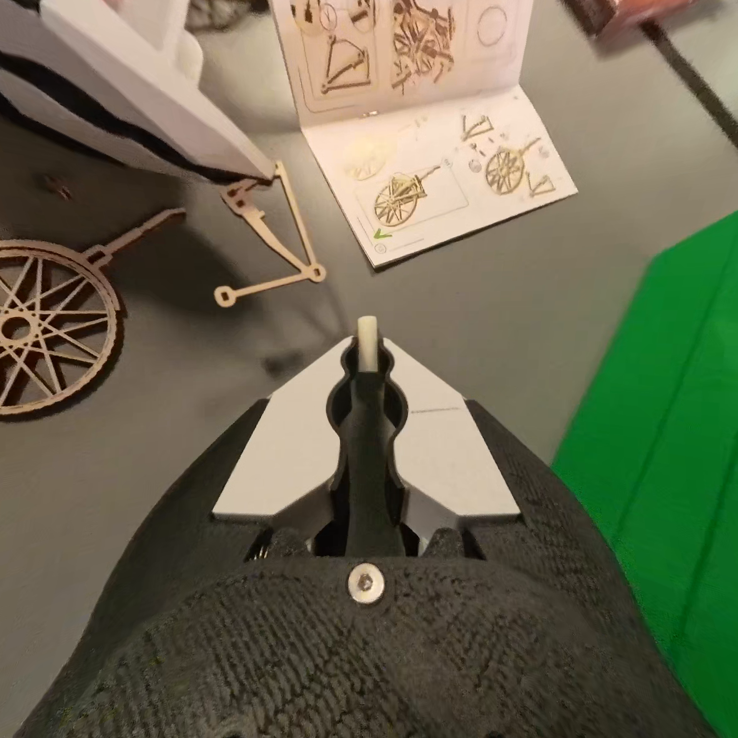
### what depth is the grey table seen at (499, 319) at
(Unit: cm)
18.0 cm

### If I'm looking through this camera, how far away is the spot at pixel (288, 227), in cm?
15.9 cm

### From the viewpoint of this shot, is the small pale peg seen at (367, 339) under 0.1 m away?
No

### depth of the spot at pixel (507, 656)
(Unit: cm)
4.3 cm

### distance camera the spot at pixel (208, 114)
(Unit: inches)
4.1 in

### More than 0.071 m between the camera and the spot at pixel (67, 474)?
Yes

